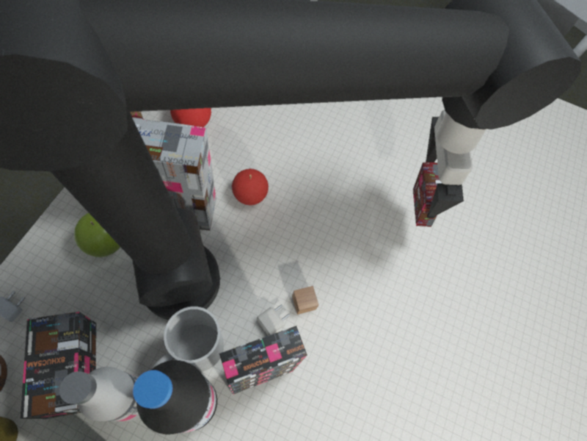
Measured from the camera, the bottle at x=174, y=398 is 412 mm away.
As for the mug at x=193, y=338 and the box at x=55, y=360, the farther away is the mug.
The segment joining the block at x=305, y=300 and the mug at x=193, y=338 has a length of 185 mm.
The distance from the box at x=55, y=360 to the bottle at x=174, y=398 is 265 mm.
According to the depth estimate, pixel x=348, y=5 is 331 mm from the camera.
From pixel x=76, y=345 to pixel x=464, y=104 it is 571 mm.
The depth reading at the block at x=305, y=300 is 693 mm.
